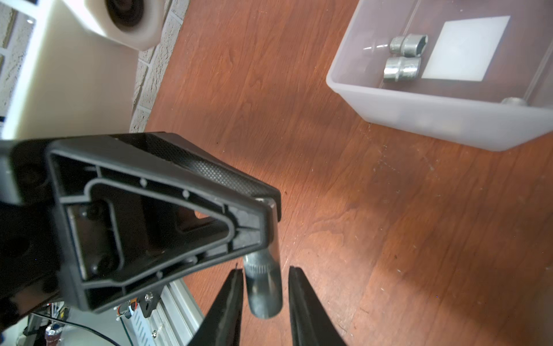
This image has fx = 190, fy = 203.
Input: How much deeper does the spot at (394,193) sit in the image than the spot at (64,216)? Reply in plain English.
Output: The spot at (394,193) sits 8.1 cm further back.
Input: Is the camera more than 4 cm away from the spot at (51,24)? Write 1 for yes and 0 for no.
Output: 1
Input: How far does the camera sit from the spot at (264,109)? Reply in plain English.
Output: 27.1 cm or so.
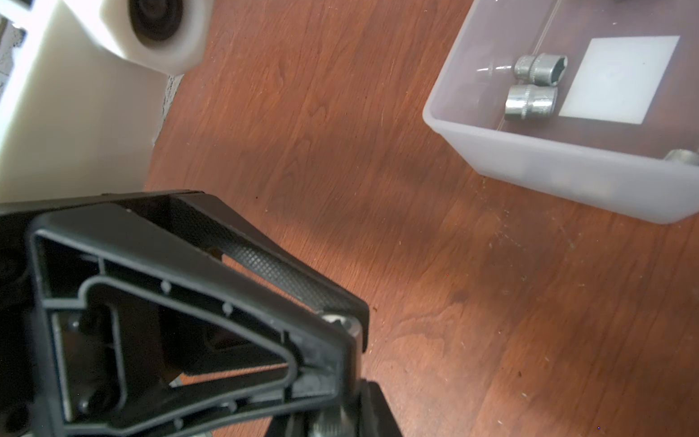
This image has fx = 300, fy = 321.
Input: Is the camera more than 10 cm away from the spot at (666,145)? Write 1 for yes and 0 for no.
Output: 1
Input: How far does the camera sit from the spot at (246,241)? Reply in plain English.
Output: 10.3 cm or so.
